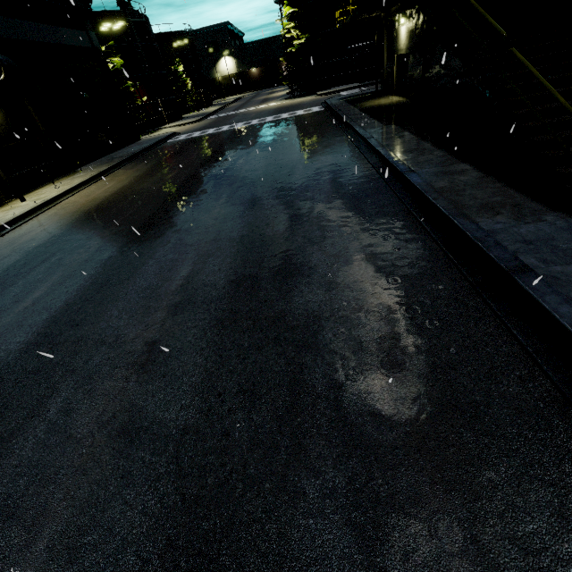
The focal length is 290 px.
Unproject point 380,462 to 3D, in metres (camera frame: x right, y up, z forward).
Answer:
(0.92, -1.72, 2.78)

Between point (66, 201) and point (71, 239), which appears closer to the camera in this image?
point (71, 239)

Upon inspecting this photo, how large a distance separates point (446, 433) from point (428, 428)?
162mm

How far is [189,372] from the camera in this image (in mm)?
4117

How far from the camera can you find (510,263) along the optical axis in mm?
4281

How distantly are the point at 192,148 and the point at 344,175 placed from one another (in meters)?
14.9

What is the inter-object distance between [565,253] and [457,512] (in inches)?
161

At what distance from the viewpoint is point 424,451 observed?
9.14 ft

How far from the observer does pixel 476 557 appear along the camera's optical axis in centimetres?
217

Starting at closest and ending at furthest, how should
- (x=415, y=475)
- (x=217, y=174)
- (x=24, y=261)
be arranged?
(x=415, y=475) → (x=24, y=261) → (x=217, y=174)

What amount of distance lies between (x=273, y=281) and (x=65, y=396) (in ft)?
12.1

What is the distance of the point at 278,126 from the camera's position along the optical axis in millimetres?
21328

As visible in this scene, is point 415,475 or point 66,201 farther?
point 66,201

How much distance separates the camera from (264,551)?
242 centimetres

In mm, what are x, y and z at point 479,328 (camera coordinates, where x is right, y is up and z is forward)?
(2578, -566, 3811)

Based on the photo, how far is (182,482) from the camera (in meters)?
2.96

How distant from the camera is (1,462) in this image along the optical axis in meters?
3.52

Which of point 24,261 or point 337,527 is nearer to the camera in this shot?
point 337,527

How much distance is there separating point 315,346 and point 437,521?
7.19 feet

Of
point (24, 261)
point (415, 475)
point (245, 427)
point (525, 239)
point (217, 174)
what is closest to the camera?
point (415, 475)

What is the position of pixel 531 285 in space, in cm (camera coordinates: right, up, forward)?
(331, 1, 386)

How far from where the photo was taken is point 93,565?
8.38 ft

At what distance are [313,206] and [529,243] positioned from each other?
4987mm
